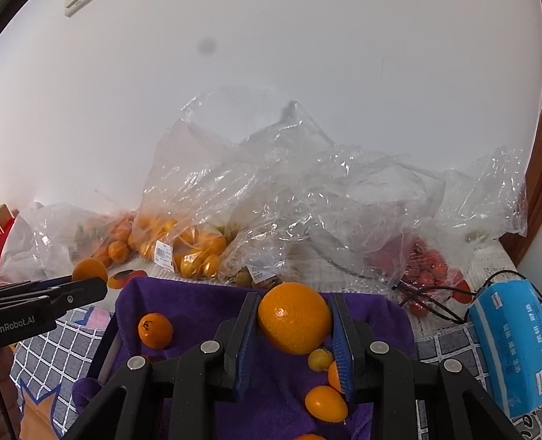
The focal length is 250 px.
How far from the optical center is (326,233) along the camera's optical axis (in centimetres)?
23.7

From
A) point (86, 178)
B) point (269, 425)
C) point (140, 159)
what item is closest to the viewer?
point (269, 425)

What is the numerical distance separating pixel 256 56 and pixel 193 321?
343 mm

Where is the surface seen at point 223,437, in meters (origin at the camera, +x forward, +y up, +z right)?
(0.165, -0.204, -0.053)

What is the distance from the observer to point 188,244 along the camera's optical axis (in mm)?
341

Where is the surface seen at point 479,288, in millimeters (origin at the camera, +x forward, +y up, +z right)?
(237, -88, 278)

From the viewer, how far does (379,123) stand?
0.299 meters

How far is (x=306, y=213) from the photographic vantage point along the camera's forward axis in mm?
251

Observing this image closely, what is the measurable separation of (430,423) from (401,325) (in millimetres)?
188

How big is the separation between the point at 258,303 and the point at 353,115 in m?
0.286

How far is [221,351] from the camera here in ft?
0.243

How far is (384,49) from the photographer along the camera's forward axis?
23.7 centimetres

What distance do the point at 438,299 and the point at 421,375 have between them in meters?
0.242

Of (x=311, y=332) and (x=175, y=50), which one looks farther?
(x=175, y=50)

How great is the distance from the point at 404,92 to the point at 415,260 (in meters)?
0.226

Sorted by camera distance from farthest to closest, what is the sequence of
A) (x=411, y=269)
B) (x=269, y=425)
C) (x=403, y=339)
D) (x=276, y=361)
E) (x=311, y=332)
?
1. (x=411, y=269)
2. (x=276, y=361)
3. (x=403, y=339)
4. (x=269, y=425)
5. (x=311, y=332)

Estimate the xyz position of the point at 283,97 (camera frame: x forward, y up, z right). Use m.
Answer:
(0.300, 0.162, 0.014)

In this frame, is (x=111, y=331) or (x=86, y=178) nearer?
(x=111, y=331)

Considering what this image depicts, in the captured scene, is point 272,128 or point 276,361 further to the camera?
point 272,128

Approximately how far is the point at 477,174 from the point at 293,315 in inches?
12.88

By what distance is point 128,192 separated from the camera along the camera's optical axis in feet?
1.389

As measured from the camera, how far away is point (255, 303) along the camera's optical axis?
0.349 feet

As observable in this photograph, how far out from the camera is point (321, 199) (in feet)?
0.775
